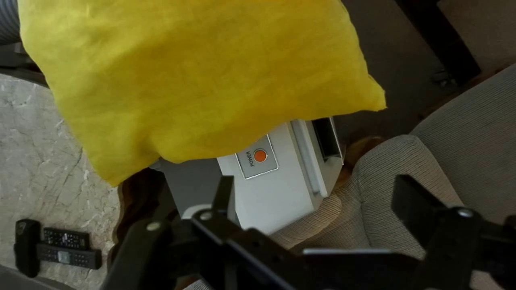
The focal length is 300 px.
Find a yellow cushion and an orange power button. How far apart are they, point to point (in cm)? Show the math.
Yellow cushion: at (201, 80), depth ≈ 25.0 cm
Orange power button: at (260, 155), depth ≈ 38.2 cm
Offset in the image plane ≈ 8.4 cm
Depth offset = 38.2 - 25.0 = 13.2 cm
Distance = sqrt(offset in the image plane^2 + depth offset^2) = sqrt(8.4^2 + 13.2^2) = 15.6 cm
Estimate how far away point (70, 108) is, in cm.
33.4
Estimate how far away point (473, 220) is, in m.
0.111
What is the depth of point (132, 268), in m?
0.087
